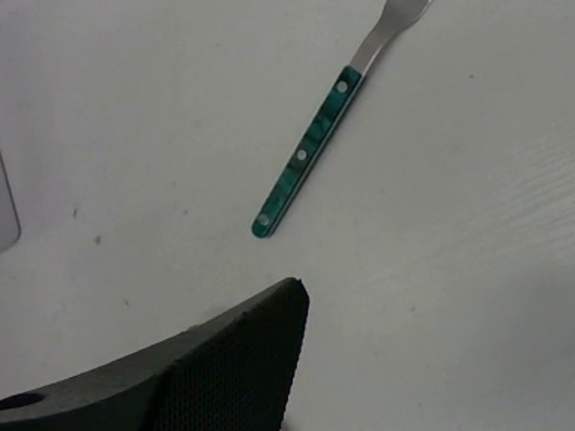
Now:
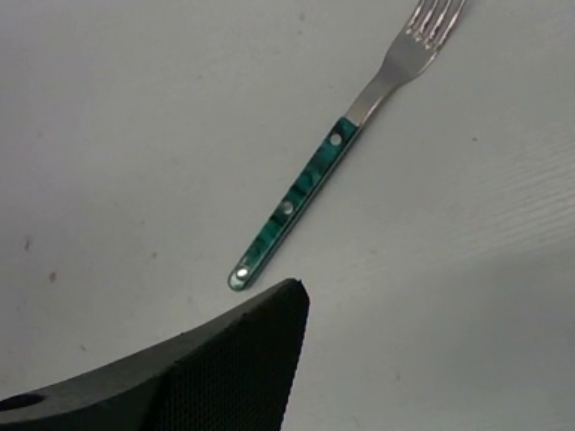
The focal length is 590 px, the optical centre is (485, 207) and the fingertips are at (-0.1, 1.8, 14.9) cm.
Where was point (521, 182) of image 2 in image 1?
[518, 114]
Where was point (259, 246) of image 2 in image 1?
[278, 194]
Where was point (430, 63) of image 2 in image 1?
[428, 7]
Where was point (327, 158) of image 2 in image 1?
[336, 105]
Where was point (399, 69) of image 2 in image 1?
[398, 16]
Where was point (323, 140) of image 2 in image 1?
[331, 89]
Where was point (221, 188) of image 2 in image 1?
[242, 144]
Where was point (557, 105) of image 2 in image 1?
[549, 36]
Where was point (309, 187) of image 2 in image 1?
[321, 133]
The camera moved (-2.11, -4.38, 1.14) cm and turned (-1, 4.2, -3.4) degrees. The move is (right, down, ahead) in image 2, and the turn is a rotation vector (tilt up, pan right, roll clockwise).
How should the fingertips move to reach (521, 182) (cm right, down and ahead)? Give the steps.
Match in image 1: (518, 114)
Lens distortion: small
Without the rotation = (518, 114) rotated by (1, -4.2, 3.4) degrees = (481, 104)
Parallax in y = 104 - 182 = -78 px
Pixels from centre = 104 - 207 = -103 px
Depth = (focal length · move down - pixels from centre · move ahead) / parallax = (590 · (-4.38) - (-103) · 1.14) / (-78) = (-2584.2 - (-117.42)) / (-78) = -2466.78 / (-78) = 31.6 cm
Right of the camera = (x - centre x) · depth / focal length = (521 - 485) · 31.6 / 590 = 1.9 cm
Down from the camera = (y - centre y) · depth / focal length = (182 - 207) · 31.6 / 590 = -1.3 cm
From the fingertips = (right, down, depth) - fingertips = (1.9, -1.3, 31.6) - (-0.1, 1.8, 14.9) = (2.0, -3.1, 16.7) cm
Would the fingertips close on that exact spot? no
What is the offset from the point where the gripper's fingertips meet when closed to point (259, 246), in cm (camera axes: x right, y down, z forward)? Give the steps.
Match in image 1: (278, 194)
Lens distortion: small
Without the rotation = (278, 194) rotated by (1, -4.2, 3.4) degrees = (229, 169)
Parallax in y = 169 - 246 = -77 px
Pixels from centre = 169 - 207 = -38 px
Depth = (focal length · move down - pixels from centre · move ahead) / parallax = (590 · (-4.38) - (-38) · 1.14) / (-77) = (-2584.2 - (-43.32)) / (-77) = -2540.88 / (-77) = 33.0 cm
Right of the camera = (x - centre x) · depth / focal length = (259 - 485) · 33.0 / 590 = -12.6 cm
Down from the camera = (y - centre y) · depth / focal length = (246 - 207) · 33.0 / 590 = 2.2 cm
From the fingertips = (right, down, depth) - fingertips = (-12.6, 2.2, 33.0) - (-0.1, 1.8, 14.9) = (-12.5, 0.4, 18.1) cm
Would the fingertips close on that exact spot? no
